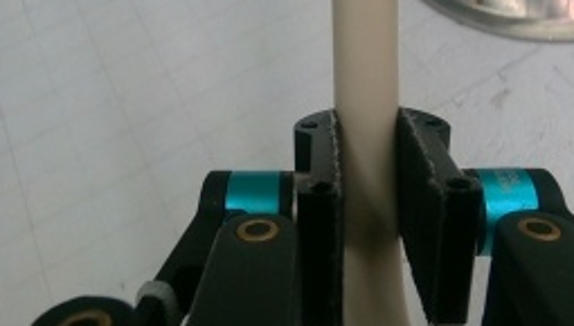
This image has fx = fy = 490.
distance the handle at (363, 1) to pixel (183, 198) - 12.3 centimetres.
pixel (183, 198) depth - 19.0 centimetres.
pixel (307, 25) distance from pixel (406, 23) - 4.5 centimetres.
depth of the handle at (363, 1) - 8.8 centimetres.
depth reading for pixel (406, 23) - 21.4 centimetres.
